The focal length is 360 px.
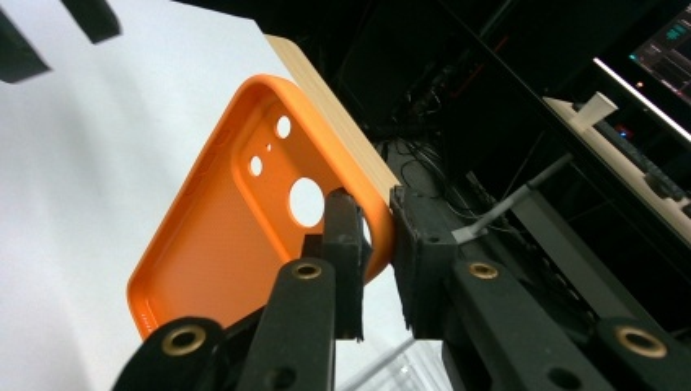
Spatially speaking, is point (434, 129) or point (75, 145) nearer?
point (75, 145)

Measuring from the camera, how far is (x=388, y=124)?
1842 mm

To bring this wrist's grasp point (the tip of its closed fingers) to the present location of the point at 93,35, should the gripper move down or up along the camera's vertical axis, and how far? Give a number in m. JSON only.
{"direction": "up", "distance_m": 0.117}

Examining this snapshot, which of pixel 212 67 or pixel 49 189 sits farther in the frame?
pixel 212 67

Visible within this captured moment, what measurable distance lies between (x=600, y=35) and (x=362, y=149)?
4.048 ft

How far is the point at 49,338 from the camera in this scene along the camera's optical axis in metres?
0.21

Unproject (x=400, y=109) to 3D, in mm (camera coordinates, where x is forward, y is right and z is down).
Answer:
(1850, 289, -443)

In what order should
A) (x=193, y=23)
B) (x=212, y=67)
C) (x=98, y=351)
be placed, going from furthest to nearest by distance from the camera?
(x=193, y=23) > (x=212, y=67) > (x=98, y=351)

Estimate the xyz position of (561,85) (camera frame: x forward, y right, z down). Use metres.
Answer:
(1.342, 0.827, -0.418)

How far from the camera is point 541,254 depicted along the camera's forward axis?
1.91 metres

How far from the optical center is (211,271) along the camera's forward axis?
0.14 meters

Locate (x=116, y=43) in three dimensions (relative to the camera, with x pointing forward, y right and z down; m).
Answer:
(0.405, -0.264, -0.175)

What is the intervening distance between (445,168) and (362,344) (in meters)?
1.69

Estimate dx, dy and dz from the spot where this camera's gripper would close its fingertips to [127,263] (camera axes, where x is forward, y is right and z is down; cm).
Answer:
(15.1, -17.1, 4.5)

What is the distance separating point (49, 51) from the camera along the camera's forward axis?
35.0cm

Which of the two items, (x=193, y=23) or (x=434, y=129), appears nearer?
(x=193, y=23)

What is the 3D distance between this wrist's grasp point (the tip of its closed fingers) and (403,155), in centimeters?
187.8

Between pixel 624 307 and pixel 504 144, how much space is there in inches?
33.47

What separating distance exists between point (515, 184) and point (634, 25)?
0.77m

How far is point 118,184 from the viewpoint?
0.978ft

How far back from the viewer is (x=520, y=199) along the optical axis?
1.58 metres

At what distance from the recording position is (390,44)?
159.5cm

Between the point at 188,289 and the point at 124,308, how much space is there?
12.3 cm

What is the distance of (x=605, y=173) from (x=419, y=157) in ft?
3.94

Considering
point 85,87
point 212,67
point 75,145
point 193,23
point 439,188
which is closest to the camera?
point 75,145

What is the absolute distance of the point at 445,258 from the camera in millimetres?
71

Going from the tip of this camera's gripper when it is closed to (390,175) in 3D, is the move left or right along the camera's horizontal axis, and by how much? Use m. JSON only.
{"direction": "right", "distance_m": 0.064}
